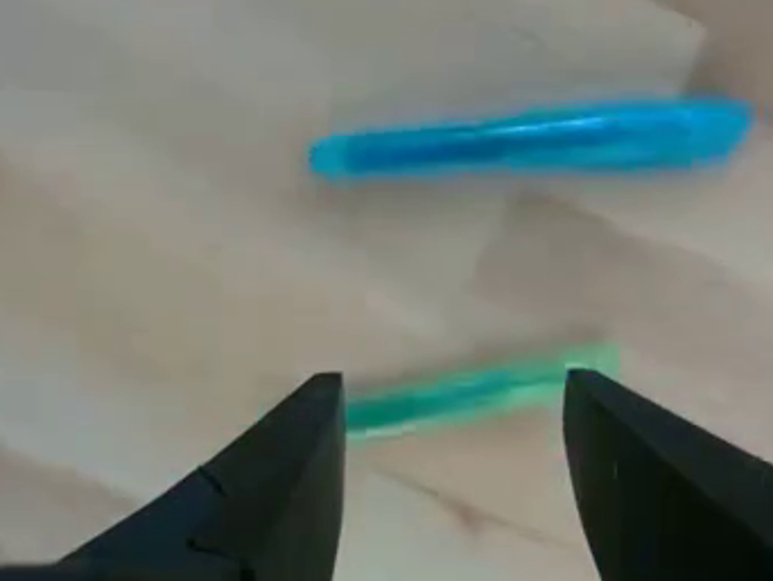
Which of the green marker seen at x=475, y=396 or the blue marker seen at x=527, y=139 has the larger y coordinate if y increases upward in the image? The blue marker
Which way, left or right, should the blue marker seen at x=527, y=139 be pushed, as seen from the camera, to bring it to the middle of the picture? Left
